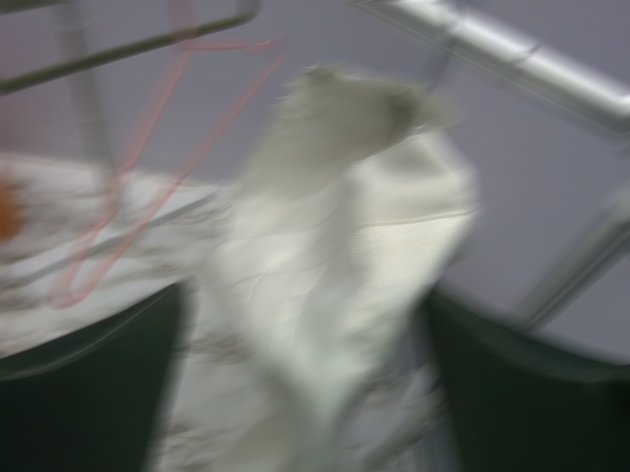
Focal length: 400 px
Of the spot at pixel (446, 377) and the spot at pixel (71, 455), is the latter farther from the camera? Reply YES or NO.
NO

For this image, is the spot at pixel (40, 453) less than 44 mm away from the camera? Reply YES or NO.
NO

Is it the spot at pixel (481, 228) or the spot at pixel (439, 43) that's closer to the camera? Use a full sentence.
Between the spot at pixel (481, 228) and the spot at pixel (439, 43), the one more in the foreground is the spot at pixel (439, 43).

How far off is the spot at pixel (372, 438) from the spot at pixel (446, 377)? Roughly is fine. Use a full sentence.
In the real scene, the spot at pixel (446, 377) and the spot at pixel (372, 438) are separated by 529 mm, point to point.

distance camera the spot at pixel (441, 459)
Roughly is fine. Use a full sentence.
The spot at pixel (441, 459) has a depth from the camera of 574 mm.

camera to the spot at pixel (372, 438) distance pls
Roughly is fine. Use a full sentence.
The spot at pixel (372, 438) appears at a camera distance of 575 mm.

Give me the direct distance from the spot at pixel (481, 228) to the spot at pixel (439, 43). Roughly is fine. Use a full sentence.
The spot at pixel (481, 228) and the spot at pixel (439, 43) are 407 mm apart.

